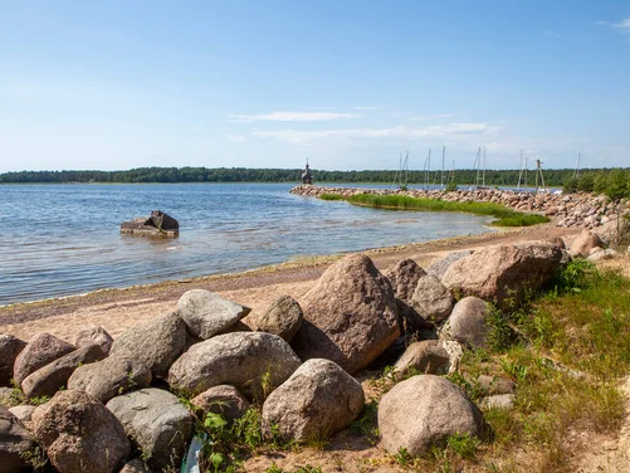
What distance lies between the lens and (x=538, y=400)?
5.96m

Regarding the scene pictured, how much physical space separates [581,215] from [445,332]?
106 ft

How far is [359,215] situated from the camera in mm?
47912

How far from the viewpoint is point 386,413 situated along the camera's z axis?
5.81 metres

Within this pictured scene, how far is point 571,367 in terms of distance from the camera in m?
6.80

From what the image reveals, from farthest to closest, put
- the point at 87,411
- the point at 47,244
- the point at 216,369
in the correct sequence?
the point at 47,244 > the point at 216,369 > the point at 87,411

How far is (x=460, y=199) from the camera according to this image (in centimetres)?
5895

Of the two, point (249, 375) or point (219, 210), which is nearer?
point (249, 375)

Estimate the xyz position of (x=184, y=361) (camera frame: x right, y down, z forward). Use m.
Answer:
(-1.64, 1.57, 6.61)

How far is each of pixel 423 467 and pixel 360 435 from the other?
105 cm

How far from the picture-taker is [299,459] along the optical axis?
18.2 feet

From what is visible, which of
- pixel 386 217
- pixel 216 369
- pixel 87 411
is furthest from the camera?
pixel 386 217

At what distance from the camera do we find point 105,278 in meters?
19.2

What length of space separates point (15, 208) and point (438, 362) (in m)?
66.0

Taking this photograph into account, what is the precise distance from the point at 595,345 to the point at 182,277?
49.6 feet

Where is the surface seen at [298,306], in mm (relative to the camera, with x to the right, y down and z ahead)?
(-232, 991, 7469)

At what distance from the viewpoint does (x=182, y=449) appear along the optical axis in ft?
18.3

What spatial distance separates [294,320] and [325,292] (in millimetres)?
799

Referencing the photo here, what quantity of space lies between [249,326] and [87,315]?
277 inches

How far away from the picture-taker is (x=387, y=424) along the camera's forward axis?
570 centimetres

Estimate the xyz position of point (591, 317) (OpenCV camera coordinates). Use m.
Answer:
(4.01, 1.18, 7.59)

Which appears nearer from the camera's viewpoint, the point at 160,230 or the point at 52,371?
the point at 52,371
